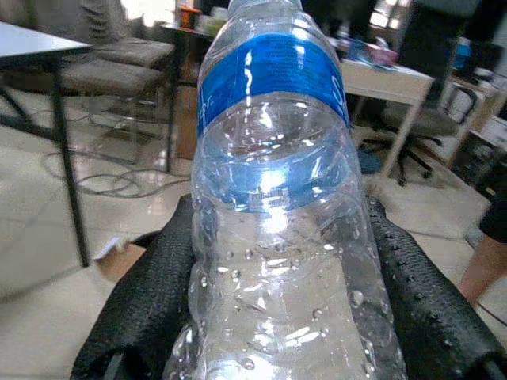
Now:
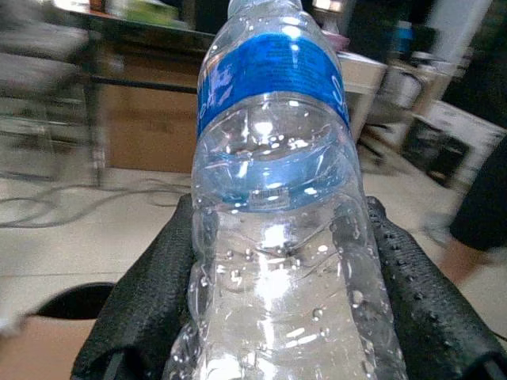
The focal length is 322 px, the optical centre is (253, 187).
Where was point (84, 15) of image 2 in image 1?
[173, 30]
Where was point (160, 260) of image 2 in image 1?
on the gripper
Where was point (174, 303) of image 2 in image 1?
on the gripper
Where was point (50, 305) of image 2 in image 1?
[138, 243]
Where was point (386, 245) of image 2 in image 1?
on the gripper
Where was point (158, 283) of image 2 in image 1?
on the gripper
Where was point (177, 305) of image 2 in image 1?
on the gripper
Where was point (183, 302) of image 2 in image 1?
on the gripper
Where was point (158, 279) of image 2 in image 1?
on the gripper
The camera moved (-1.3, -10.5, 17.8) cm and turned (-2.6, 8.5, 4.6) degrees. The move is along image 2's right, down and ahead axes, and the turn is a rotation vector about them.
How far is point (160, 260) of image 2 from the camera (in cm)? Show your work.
In image 1: it moves with the camera, so can't triangulate
Estimated depth ≈ 6.5 cm
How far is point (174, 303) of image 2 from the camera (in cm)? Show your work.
In image 1: it moves with the camera, so can't triangulate
Estimated depth ≈ 6.1 cm
